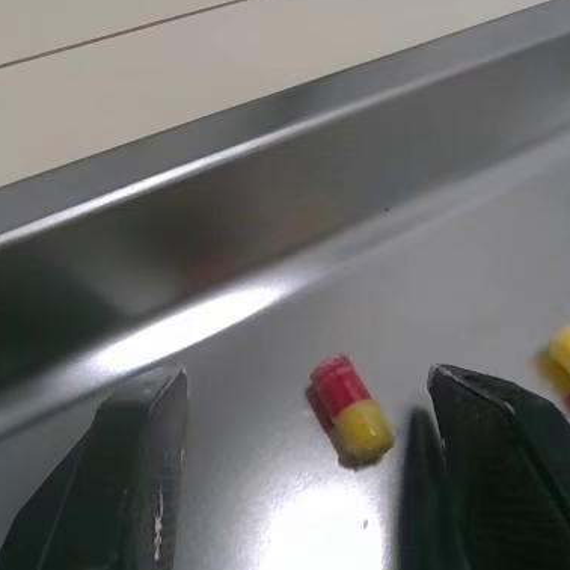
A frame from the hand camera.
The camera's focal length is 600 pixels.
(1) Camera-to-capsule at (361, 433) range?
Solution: Depth: 9.9 cm.
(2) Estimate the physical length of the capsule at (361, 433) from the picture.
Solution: Approximately 1.9 cm.
